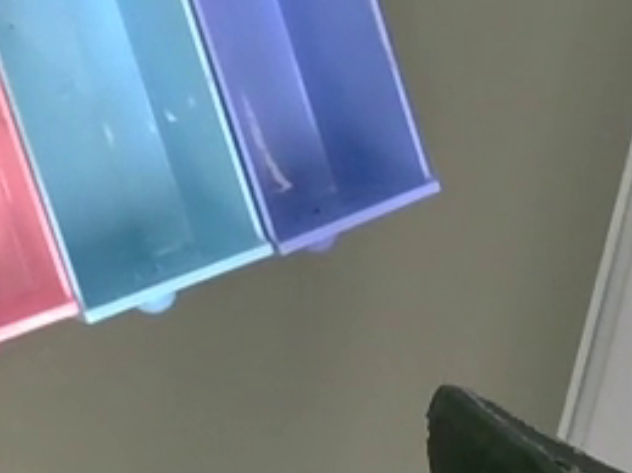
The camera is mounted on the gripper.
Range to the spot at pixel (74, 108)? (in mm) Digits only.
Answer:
396
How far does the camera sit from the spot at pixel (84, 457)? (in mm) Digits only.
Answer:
401
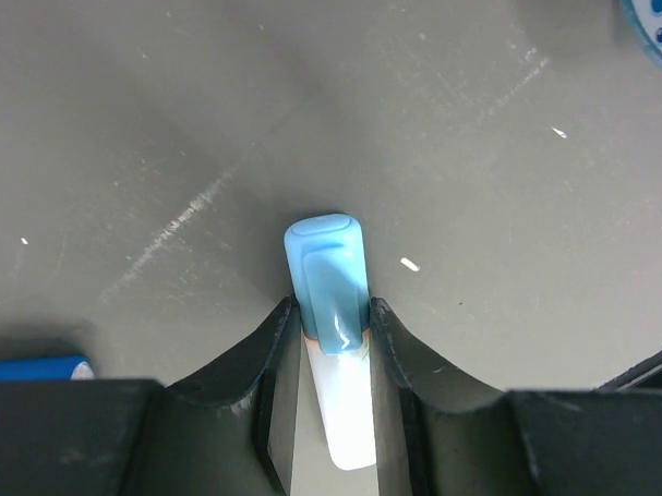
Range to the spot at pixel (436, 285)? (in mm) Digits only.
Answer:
154
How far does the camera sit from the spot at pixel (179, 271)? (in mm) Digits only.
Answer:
140
